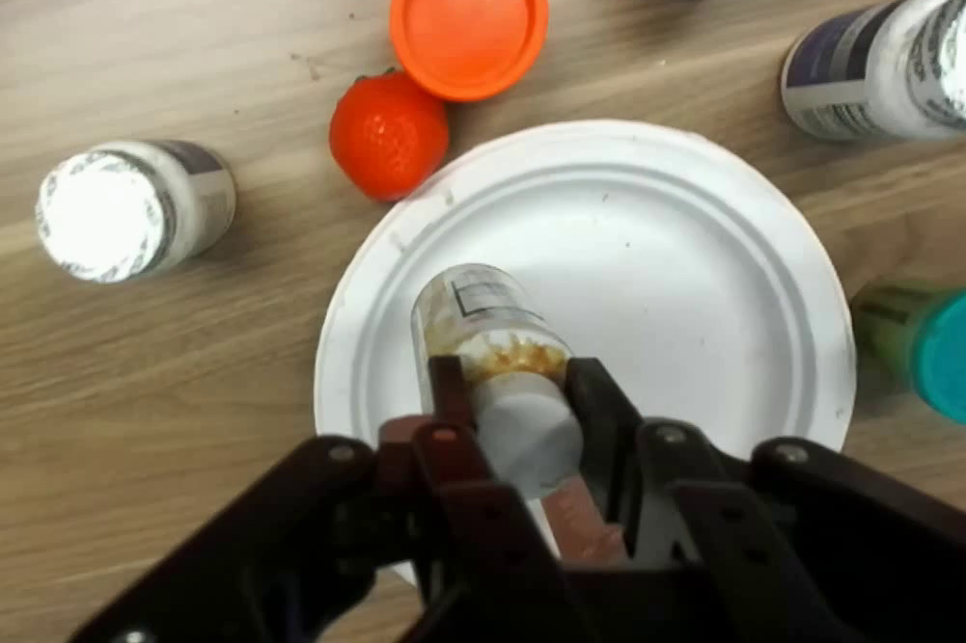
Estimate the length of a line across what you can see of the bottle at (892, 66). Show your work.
Physical size ~ 4.3 cm
Opposite edges: (891, 2), (894, 138)
Size in the image = sqrt((894 - 891)**2 + (138 - 2)**2) = 136 px
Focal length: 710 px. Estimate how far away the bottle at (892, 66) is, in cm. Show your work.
Distance from the camera = focal length * physical size / size in the image = 710 * 4.3 / 136 = 22.4 cm
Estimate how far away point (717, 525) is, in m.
0.095
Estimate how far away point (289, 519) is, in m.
0.102
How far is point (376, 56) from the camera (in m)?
0.281
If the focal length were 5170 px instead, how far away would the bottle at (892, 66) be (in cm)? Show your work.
Distance from the camera = focal length * physical size / size in the image = 5170 * 4.3 / 136 = 163.5 cm
